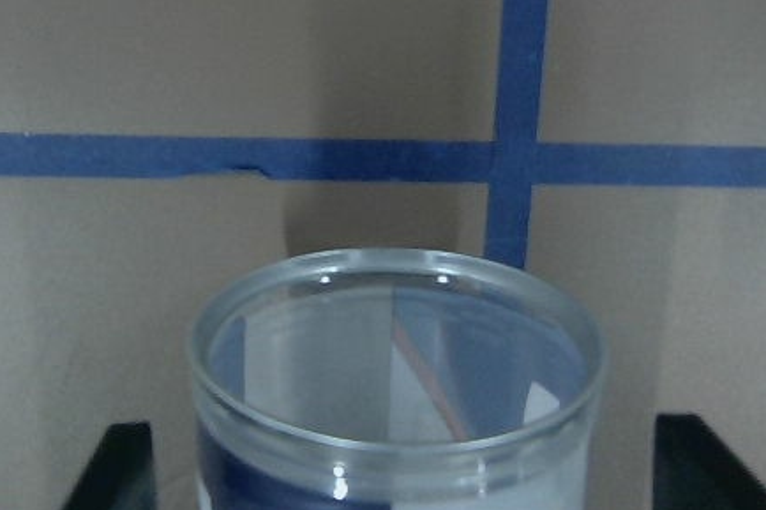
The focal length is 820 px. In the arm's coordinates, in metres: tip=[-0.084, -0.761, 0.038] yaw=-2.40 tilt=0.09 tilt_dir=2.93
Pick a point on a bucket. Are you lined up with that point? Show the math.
Bucket: at (394, 396)
Spot straight below the gripper: (380, 359)
Gap right in the picture ≈ 0.003 m
Gap up in the picture ≈ -0.011 m
Picture right, in the arm's axes = (cos(yaw), sin(yaw)) = (cos(-2.40), sin(-2.40)) = (-0.737, -0.675)
Picture up, in the arm's axes = (-sin(yaw), cos(yaw)) = (0.675, -0.737)
Move = gap right * picture right + gap up * picture up = 0.003 * (-0.737, -0.675) + (-0.011) * (0.675, -0.737) = (-0.010, 0.006) m
New position = tip + move = (-0.084, -0.761) + (-0.010, 0.006) = (-0.094, -0.755) m
Distance to move = sqrt((-0.010)^2 + 0.006^2) = 0.012 m
Lined up (within 0.02 m)? 0.012 < 0.02, so yes
